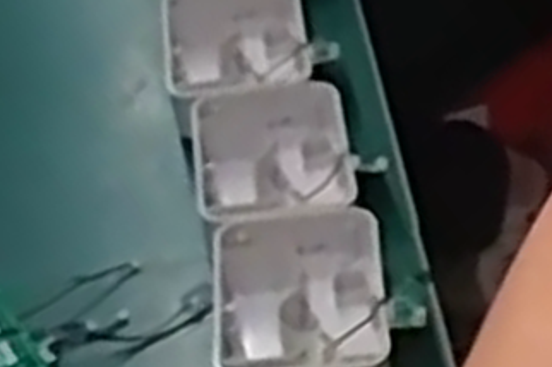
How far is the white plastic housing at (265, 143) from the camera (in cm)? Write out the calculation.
Endpoints: (193, 162), (349, 141)
Real span ≈ 10.3 cm
Apparent span = √((349 - 193)² + (162 - 141)²) = 157 px
Focal length ≈ 1370 px
Depth = focal length · real span / apparent span = 1370 · 10.3 / 157 = 89.9 cm
